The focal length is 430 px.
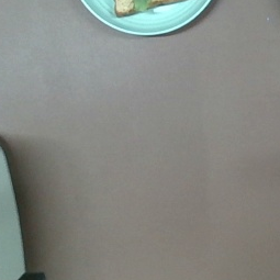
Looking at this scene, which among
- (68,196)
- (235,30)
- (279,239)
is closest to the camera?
(235,30)

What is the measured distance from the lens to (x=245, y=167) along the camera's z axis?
575 millimetres

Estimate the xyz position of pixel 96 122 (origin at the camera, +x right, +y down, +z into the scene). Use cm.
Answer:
(-5.9, -2.4, 59.9)

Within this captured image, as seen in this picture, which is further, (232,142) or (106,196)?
(106,196)

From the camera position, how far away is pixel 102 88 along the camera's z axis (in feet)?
1.93

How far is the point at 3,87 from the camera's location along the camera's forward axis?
0.61 metres

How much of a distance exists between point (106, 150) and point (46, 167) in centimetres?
8.9

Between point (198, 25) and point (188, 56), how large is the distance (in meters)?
0.04

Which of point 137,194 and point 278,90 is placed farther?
point 137,194

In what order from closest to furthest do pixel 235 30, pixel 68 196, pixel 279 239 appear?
pixel 235 30 → pixel 279 239 → pixel 68 196

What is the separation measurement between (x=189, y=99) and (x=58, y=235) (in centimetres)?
27.4

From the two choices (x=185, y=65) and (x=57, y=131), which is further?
(x=57, y=131)

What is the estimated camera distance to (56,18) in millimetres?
583

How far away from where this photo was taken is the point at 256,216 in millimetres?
584

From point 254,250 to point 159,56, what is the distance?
0.30 metres

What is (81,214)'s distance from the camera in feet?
2.05

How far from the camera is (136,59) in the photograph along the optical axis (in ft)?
1.89

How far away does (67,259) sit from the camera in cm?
64.2

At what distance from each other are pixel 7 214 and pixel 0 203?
0.93 inches

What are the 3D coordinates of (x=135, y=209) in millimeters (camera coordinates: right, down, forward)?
(-5, 98, 612)

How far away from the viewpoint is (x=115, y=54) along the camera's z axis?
57.9 centimetres

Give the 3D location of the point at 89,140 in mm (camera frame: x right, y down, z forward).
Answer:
(-68, 0, 605)

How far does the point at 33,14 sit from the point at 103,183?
247 millimetres
